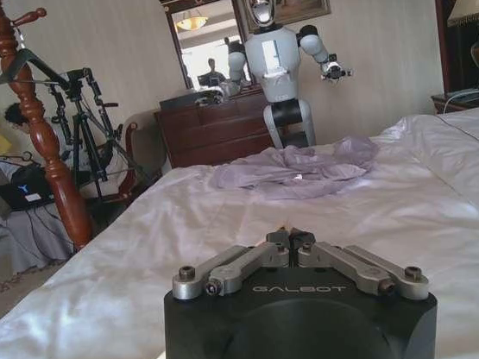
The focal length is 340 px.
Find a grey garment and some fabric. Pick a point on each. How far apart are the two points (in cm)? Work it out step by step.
Grey garment: pixel (291, 173), depth ≈ 114.4 cm
Fabric: pixel (412, 214), depth ≈ 73.1 cm
Offset in the image plane ≈ 24.9 cm
Depth offset = 114.4 − 73.1 = 41.3 cm
Distance = √(offset in the image plane² + depth offset²) = √(24.9² + 41.3²) = 48.2 cm
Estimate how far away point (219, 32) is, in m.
3.293
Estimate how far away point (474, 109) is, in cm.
133.9
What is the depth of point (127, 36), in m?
3.401
